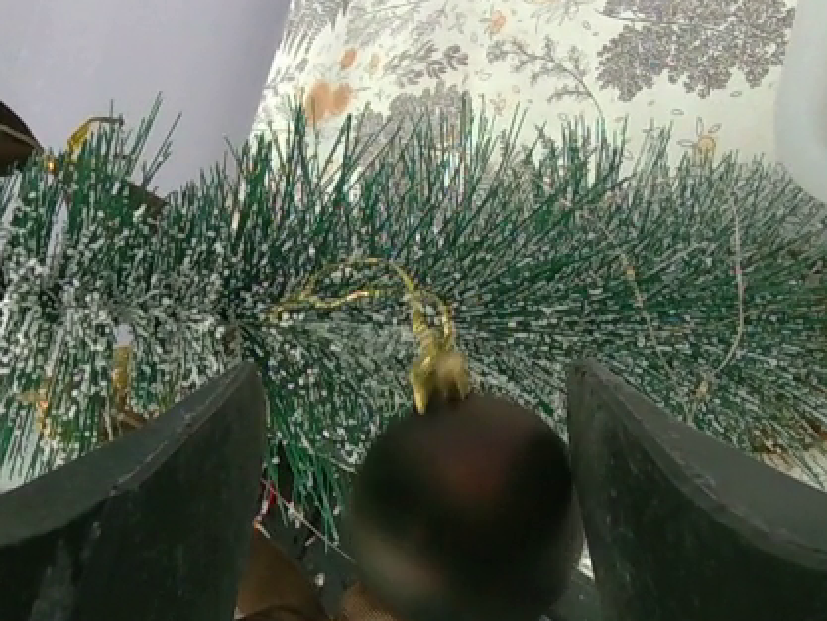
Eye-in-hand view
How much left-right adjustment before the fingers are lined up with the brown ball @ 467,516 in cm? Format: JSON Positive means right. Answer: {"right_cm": 0.9}
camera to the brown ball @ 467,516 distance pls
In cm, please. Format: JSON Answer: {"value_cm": 12.9}
